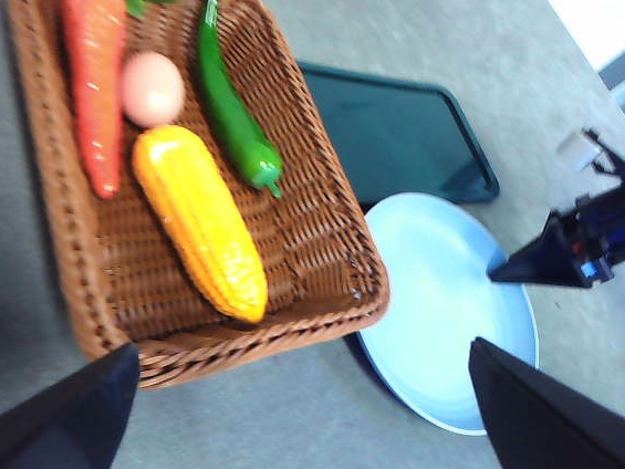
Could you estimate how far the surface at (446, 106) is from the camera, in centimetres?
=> 62.0 centimetres.
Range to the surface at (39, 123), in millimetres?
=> 264 millimetres.
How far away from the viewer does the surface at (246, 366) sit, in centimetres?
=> 32.9 centimetres.
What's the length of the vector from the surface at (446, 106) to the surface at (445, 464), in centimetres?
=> 41.4 centimetres.
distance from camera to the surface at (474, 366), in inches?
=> 4.7 inches.
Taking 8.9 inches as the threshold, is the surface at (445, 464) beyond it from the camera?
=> Yes.
